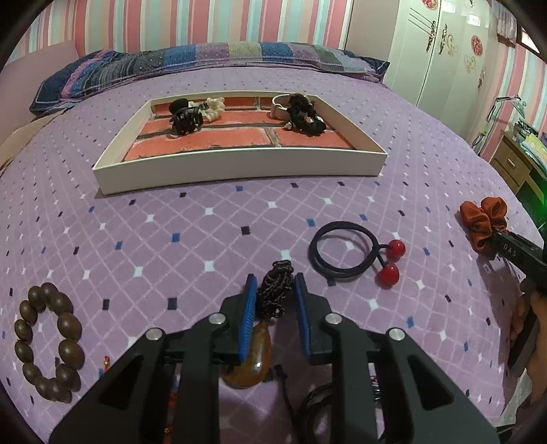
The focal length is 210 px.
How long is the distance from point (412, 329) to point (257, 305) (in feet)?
0.368

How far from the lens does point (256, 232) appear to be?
158 millimetres

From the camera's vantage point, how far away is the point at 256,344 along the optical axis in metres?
0.095

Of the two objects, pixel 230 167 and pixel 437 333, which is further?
pixel 230 167

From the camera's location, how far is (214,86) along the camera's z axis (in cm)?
46.7

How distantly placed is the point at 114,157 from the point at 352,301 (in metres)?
0.283

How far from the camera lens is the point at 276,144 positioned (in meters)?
0.261

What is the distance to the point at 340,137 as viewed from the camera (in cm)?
30.5

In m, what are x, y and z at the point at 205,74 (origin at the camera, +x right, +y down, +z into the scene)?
(-0.264, -0.576, 0.628)

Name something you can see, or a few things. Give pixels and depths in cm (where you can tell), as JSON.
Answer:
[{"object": "bead bracelet", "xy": [48, 342]}, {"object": "cherry hair tie", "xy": [352, 251]}, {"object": "tray", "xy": [239, 167], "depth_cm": 19.1}, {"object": "amber pendant", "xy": [255, 362], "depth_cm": 8.8}, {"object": "bed", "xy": [191, 239], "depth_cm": 14.7}]

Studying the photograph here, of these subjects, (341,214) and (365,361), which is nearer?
(365,361)

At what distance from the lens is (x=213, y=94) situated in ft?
1.060

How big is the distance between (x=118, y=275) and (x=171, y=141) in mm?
200

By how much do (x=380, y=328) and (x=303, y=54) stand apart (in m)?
1.226

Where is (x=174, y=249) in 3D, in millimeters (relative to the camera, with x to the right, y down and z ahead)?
(-72, 18, 140)

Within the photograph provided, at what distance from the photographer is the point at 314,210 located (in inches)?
7.10

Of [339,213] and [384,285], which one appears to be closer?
[384,285]

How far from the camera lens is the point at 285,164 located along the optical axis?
0.655ft
